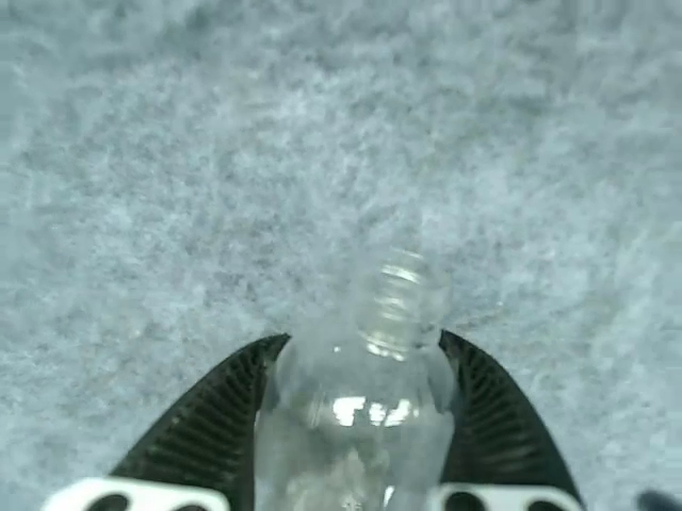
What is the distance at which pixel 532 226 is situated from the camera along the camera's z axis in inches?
4.37

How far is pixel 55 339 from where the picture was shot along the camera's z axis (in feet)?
0.408

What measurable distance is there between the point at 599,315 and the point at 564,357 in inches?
0.56

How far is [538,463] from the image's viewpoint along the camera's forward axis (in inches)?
3.29

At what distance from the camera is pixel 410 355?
0.110 metres

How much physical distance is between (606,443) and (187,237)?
0.130 meters

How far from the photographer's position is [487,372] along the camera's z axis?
10.7 cm

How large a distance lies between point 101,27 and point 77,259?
0.172 ft

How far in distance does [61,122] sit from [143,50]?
24 mm

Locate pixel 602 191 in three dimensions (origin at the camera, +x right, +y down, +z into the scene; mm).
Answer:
(56, -15, 108)

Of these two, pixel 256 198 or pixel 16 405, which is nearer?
pixel 256 198

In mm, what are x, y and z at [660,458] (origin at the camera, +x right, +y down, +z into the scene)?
(92, 61, 144)

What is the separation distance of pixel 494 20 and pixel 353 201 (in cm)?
4.5

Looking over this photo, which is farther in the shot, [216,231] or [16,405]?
[16,405]

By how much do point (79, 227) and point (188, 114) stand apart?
38mm

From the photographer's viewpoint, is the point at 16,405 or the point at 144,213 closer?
the point at 144,213

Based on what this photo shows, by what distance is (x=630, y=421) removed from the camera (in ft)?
0.448

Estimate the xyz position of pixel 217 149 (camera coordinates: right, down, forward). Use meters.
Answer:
(-0.029, -0.023, 0.102)

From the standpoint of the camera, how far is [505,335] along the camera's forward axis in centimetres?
12.4

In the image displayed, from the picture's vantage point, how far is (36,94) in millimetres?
98

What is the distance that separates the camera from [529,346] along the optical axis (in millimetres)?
125
